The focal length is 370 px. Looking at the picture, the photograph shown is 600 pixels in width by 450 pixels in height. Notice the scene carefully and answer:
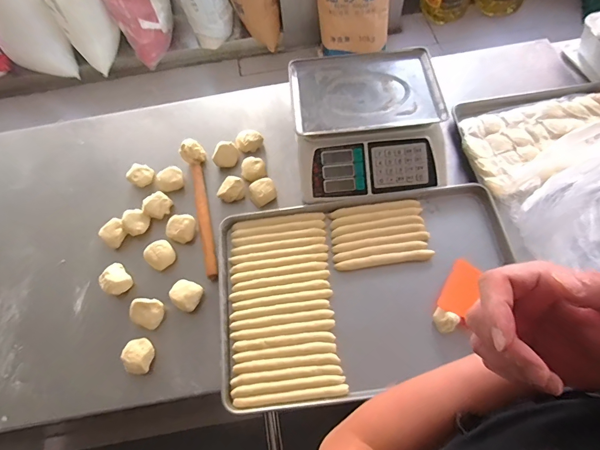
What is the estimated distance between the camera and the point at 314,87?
876mm

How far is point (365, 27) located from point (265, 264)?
1.759 metres

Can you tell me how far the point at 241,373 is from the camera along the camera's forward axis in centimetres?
70.1

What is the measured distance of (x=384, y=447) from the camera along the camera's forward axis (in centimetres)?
35.0

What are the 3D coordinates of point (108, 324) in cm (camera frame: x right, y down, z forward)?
(-40.1, 20.7, 77.6)

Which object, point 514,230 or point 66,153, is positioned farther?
point 66,153

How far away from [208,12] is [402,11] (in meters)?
1.229

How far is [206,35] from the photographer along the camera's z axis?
88.23 inches

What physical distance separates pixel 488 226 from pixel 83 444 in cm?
160.3

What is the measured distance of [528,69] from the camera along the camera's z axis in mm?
1089

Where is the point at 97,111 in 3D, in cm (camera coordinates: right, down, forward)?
(-125.6, -70.3, 229.9)

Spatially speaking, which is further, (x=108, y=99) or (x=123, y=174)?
(x=108, y=99)

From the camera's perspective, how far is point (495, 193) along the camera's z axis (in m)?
0.824

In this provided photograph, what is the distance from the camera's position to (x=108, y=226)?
0.836 m

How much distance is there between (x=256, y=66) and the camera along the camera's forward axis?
241.0cm

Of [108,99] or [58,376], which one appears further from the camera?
[108,99]

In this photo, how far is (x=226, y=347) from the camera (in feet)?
2.379

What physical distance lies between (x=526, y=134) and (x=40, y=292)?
46.57 inches

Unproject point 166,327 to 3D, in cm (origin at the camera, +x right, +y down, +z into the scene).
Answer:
(-27.7, 21.3, 77.1)

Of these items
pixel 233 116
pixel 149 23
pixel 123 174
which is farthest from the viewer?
pixel 149 23

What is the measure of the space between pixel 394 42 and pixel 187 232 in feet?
7.438

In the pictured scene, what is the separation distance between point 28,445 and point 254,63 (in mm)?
2250

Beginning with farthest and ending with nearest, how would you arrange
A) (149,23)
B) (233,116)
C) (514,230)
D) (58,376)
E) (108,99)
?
(108,99)
(149,23)
(233,116)
(514,230)
(58,376)
